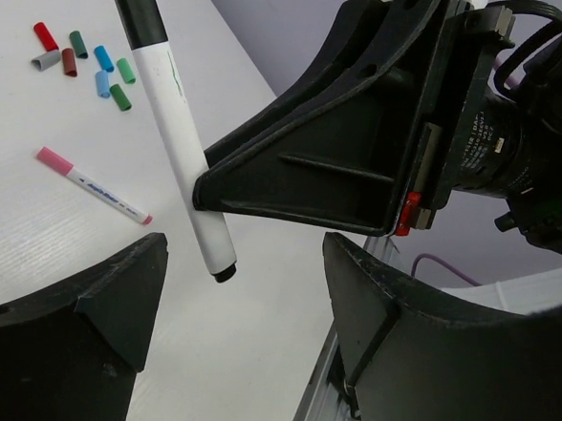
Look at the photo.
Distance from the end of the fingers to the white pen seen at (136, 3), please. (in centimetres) 9.0 centimeters from the fingertips.
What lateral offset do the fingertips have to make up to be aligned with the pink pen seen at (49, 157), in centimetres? Roughly 18.6 centimeters left for the pink pen seen at (49, 157).
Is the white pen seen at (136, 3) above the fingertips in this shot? Yes.
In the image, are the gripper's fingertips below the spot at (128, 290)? No.
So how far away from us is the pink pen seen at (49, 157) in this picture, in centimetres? The depth is 34.1 centimeters.
